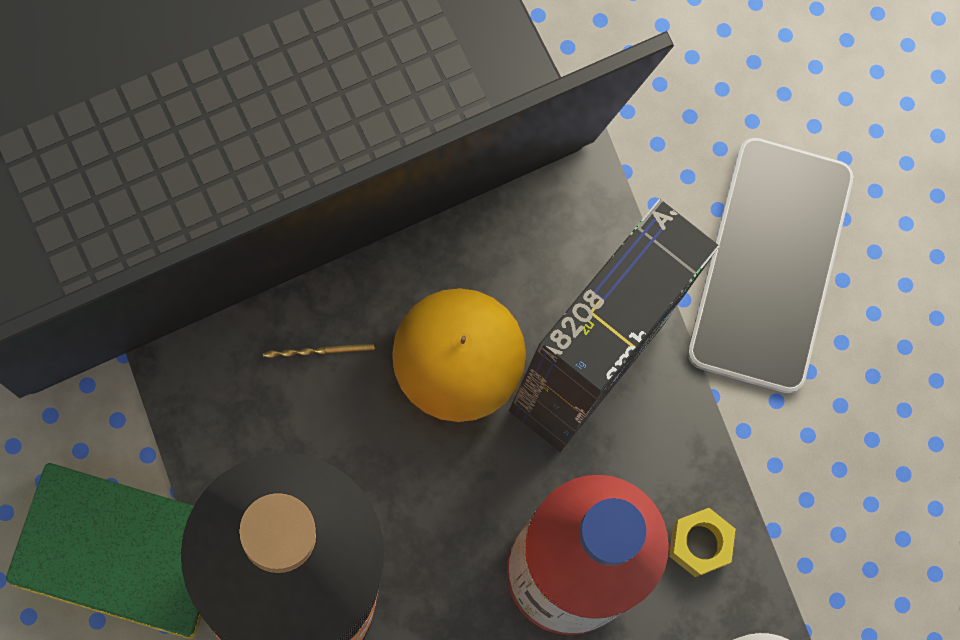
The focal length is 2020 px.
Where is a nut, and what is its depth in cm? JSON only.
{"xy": [718, 530], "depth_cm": 111.3}
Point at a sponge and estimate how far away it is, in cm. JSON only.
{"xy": [106, 550], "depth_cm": 107.7}
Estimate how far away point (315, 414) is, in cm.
112.7
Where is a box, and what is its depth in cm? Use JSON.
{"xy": [610, 324], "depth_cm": 96.5}
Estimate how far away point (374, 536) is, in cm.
87.4
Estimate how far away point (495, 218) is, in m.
1.160
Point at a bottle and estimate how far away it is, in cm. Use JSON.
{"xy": [587, 555], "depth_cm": 95.2}
